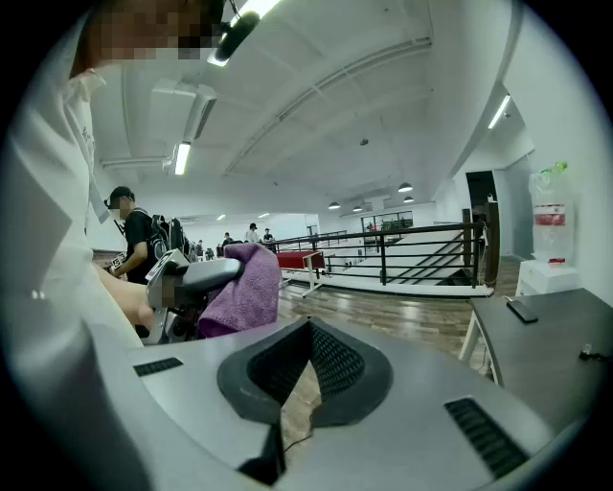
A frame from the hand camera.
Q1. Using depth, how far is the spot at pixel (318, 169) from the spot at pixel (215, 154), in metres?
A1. I get 3.09 metres.

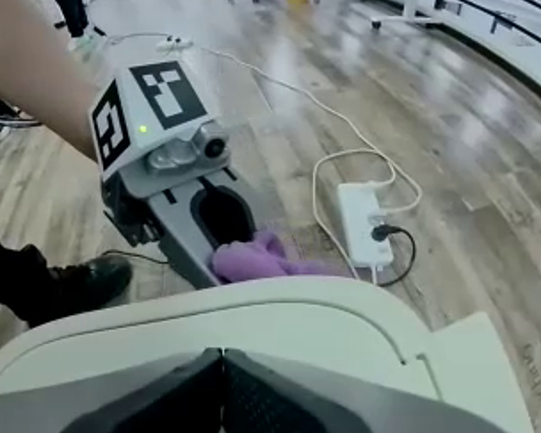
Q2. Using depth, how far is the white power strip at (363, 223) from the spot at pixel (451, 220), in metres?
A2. I get 0.26 metres.

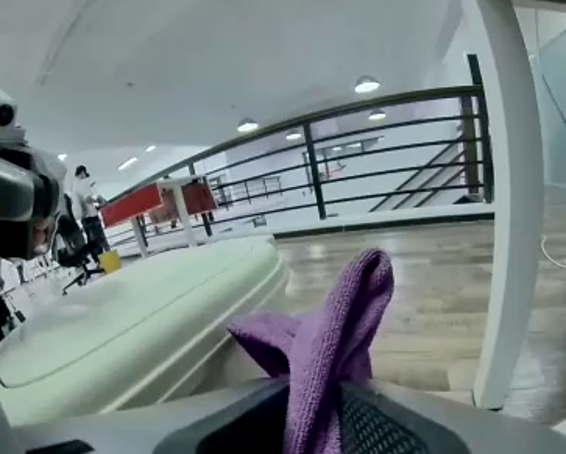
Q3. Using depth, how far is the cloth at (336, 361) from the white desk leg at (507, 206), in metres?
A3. I get 0.30 metres.

